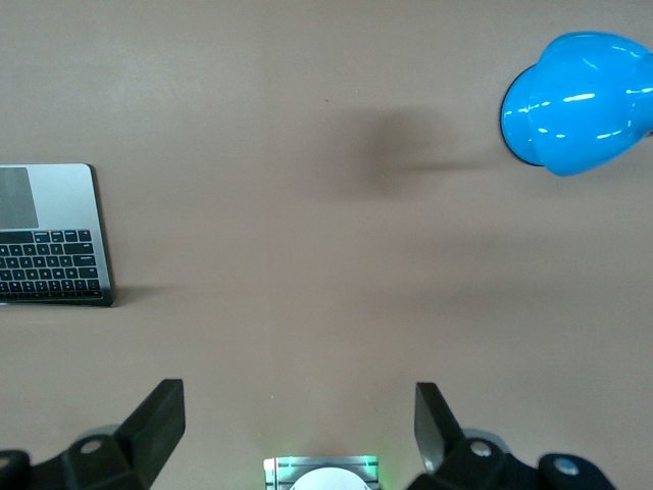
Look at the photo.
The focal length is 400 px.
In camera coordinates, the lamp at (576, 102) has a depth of 31.5 centimeters.
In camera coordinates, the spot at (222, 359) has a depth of 62.5 centimeters.
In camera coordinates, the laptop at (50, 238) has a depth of 56.0 centimeters.
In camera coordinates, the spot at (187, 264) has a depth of 58.4 centimeters.
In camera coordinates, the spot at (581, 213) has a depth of 58.4 centimeters.
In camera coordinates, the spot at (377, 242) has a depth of 58.5 centimeters.
